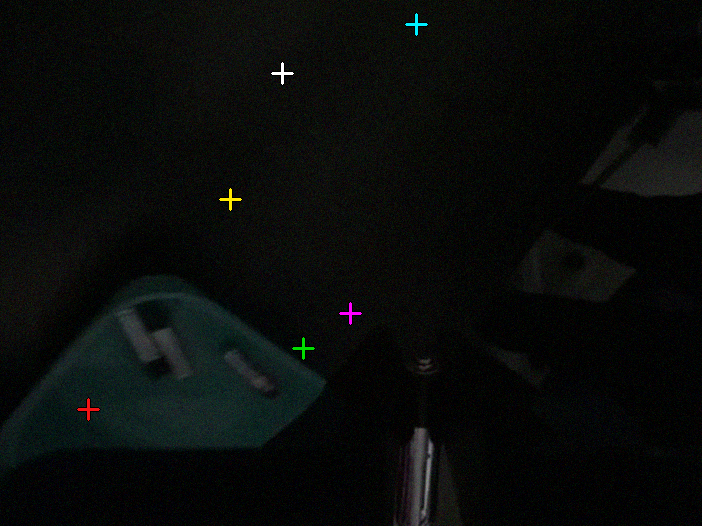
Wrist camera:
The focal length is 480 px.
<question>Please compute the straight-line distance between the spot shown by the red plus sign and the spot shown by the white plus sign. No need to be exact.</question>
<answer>It comes to 19 cm.</answer>
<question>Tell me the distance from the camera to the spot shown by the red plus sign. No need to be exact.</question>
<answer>23 cm from the camera.</answer>
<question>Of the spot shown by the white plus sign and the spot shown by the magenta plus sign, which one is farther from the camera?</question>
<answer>The spot shown by the magenta plus sign is more distant.</answer>
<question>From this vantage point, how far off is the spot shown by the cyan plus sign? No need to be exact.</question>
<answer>It's 27 cm away.</answer>
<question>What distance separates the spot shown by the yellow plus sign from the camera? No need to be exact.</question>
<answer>Roughly 25 cm from the viewpoint.</answer>
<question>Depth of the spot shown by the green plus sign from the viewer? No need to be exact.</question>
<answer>It's 30 cm away.</answer>
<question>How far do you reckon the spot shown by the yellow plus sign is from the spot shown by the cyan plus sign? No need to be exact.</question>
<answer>About 15 cm, straight-line.</answer>
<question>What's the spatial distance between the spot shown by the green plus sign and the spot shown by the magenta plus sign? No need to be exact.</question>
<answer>About 4 cm apart.</answer>
